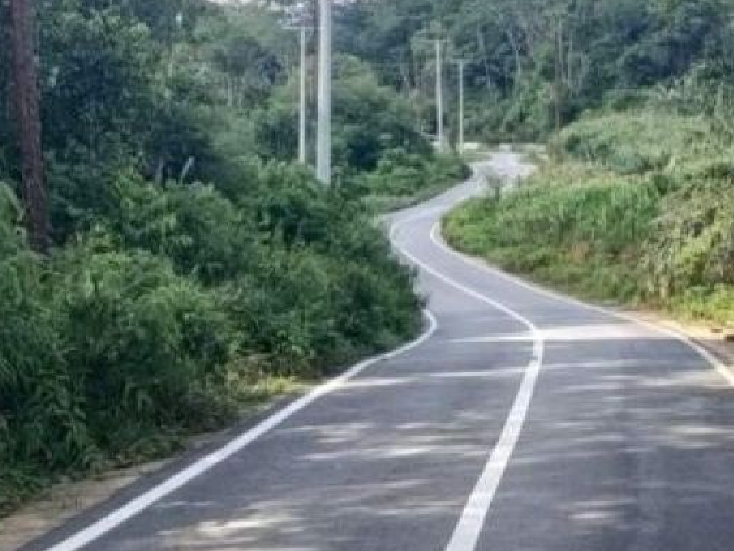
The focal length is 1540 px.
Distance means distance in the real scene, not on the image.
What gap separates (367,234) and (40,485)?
64.4 feet

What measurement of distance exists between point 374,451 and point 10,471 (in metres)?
2.72

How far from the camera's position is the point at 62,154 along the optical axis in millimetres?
19666

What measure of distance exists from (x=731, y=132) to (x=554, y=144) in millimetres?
48049

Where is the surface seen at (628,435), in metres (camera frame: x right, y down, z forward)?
(2.12, 1.30, 12.52)

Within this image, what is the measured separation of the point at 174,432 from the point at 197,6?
12399mm

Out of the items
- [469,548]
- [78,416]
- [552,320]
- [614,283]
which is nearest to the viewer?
[469,548]

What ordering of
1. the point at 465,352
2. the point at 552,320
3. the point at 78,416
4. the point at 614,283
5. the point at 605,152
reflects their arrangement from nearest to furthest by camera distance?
the point at 78,416 → the point at 465,352 → the point at 552,320 → the point at 614,283 → the point at 605,152

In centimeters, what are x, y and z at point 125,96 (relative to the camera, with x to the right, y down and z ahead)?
(-306, -227, 1985)

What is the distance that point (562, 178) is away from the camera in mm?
65460

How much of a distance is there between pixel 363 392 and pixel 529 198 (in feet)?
158

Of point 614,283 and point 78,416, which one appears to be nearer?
point 78,416

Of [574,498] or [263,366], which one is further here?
[263,366]

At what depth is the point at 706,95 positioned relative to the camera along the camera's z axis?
27.6m

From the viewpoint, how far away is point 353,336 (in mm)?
24877

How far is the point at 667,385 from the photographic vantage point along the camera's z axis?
17.0 meters

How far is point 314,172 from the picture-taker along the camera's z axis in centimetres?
3248

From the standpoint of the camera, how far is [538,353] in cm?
2235

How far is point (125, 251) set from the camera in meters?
17.9

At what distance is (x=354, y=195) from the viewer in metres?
32.8

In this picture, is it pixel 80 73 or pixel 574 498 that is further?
pixel 80 73

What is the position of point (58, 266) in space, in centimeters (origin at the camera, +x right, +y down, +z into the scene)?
(-267, -9, 1370)

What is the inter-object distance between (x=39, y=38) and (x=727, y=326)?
53.2 feet
